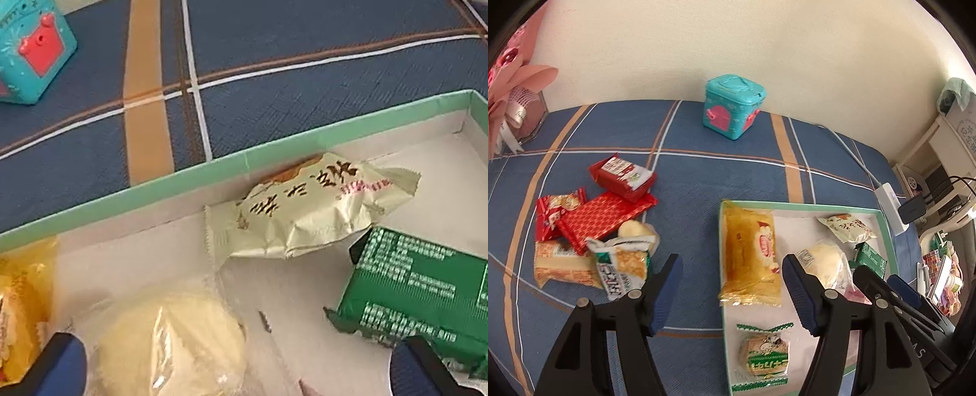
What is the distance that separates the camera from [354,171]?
0.625ft

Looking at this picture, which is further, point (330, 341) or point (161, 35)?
point (161, 35)

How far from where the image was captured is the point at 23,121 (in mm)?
307

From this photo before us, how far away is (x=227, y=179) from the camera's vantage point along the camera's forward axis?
0.735 feet

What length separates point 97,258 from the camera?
0.23 m

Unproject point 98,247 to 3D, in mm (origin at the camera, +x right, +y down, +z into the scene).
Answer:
(-76, 26, 234)

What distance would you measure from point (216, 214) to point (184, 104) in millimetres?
81

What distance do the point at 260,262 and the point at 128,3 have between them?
26.7cm

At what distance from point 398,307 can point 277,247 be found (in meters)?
0.05

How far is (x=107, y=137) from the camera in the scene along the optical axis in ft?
0.89

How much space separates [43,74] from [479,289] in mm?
312

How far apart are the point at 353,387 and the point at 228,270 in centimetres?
7.8

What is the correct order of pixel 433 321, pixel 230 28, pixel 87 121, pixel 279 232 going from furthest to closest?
pixel 230 28 > pixel 87 121 > pixel 279 232 > pixel 433 321

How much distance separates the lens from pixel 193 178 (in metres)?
0.22

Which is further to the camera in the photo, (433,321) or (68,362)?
(433,321)

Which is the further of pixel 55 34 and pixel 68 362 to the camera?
pixel 55 34

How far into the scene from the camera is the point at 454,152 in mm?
225

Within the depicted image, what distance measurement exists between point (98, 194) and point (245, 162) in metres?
0.09

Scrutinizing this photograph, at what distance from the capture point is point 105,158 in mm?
264

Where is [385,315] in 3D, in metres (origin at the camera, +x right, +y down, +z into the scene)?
(0.053, 0.043, 0.164)

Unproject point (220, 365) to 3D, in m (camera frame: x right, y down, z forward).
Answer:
(-0.008, 0.058, 0.155)

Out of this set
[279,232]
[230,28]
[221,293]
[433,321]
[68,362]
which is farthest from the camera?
[230,28]

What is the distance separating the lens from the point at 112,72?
30.8cm
